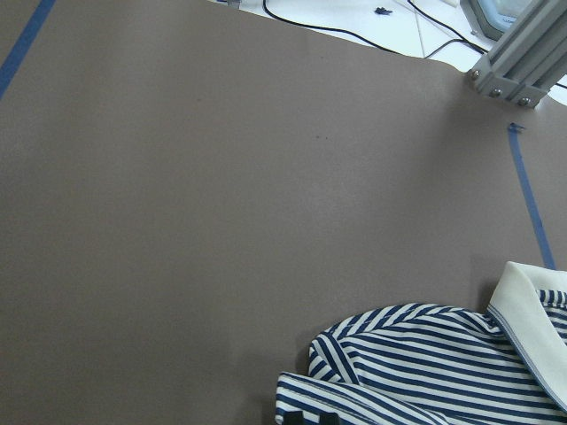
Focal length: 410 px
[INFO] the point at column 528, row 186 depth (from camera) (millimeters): 349
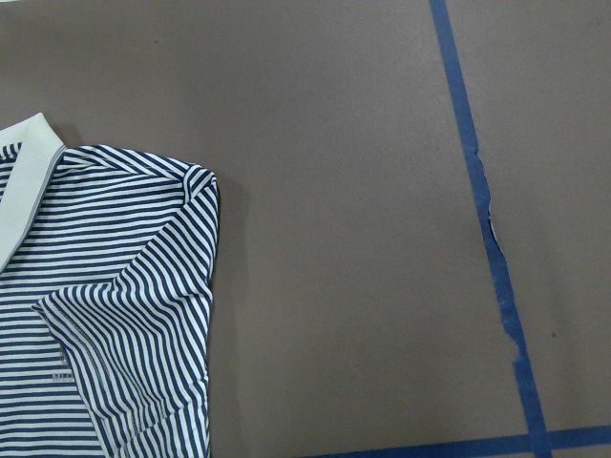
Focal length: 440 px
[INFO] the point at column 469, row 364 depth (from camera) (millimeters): 265
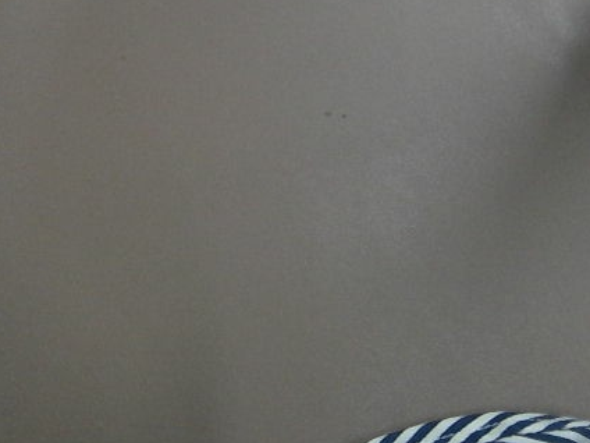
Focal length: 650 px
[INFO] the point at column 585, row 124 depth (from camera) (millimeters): 319
